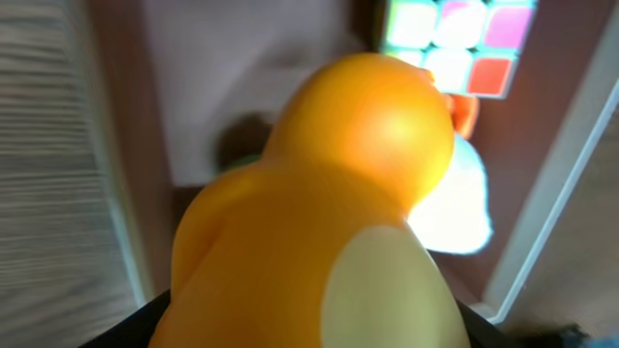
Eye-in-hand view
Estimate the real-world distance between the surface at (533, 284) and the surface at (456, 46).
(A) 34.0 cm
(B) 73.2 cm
(A) 34.0 cm
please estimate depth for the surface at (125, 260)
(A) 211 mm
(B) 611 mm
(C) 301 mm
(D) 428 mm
(A) 211 mm
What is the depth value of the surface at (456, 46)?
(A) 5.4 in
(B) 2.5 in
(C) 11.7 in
(A) 5.4 in
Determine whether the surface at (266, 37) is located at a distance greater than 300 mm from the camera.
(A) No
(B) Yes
(A) No
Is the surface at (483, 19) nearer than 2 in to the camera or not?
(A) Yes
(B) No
(B) No
